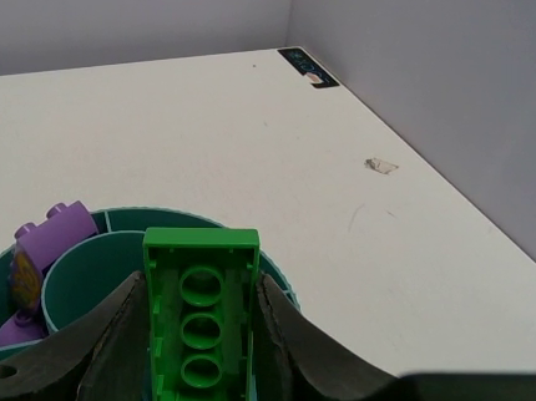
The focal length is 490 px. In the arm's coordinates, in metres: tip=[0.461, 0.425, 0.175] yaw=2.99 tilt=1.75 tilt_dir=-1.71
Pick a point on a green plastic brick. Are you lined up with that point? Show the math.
Green plastic brick: pixel (201, 270)
Going straight down, the gripper lands at: (201, 285)
Offset right in the picture ~ 0.000 m
Offset up in the picture ~ -0.004 m
Picture right, in the arm's axes = (cos(yaw), sin(yaw)) = (cos(2.99), sin(2.99)) = (-0.989, 0.151)
Picture up, in the arm's axes = (-sin(yaw), cos(yaw)) = (-0.151, -0.989)
Move = offset right * picture right + offset up * picture up = 0.000 * (-0.989, 0.151) + (-0.004) * (-0.151, -0.989) = (0.001, 0.004) m
New position = tip + move = (0.461, 0.425) + (0.001, 0.004) = (0.462, 0.429) m
Distance to move = sqrt(0.001**2 + 0.004**2) = 0.004 m
Lined up (within 0.02 m)? 0.004 < 0.02, so yes
